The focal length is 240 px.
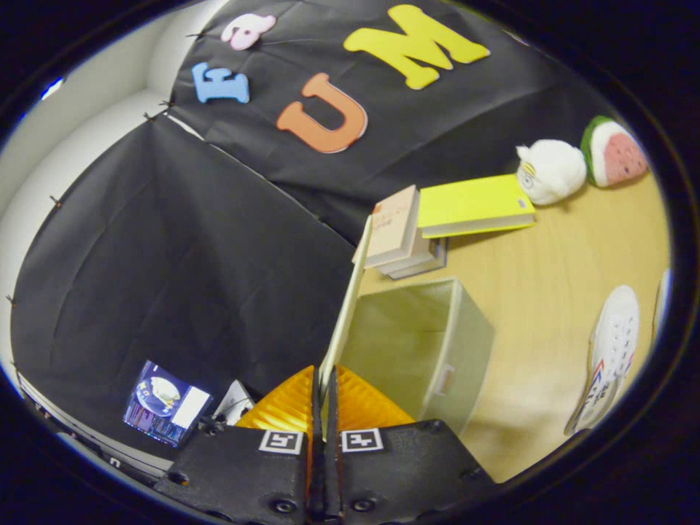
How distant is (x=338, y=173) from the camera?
32.22 inches

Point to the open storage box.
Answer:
(435, 343)

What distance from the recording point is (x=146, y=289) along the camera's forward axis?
0.669 m

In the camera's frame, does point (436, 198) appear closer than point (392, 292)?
No

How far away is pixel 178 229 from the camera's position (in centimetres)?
75.6

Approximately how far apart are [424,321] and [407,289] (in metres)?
0.109

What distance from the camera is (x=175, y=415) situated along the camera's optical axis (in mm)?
510

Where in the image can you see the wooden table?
(544, 292)

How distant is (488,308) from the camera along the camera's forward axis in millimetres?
370

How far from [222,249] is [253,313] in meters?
0.329

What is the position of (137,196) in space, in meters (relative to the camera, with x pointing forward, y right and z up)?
(0.657, -0.907, 0.346)

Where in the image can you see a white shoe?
(609,350)

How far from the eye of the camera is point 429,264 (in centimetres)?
52.4

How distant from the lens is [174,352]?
0.693m

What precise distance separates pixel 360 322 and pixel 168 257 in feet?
2.708

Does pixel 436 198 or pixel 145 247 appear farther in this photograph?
pixel 145 247

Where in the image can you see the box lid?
[348, 302]

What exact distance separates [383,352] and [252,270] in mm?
682

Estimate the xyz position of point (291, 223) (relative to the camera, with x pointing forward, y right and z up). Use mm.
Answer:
(970, -248, 193)

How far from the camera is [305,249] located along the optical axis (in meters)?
0.991

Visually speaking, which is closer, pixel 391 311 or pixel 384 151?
pixel 391 311
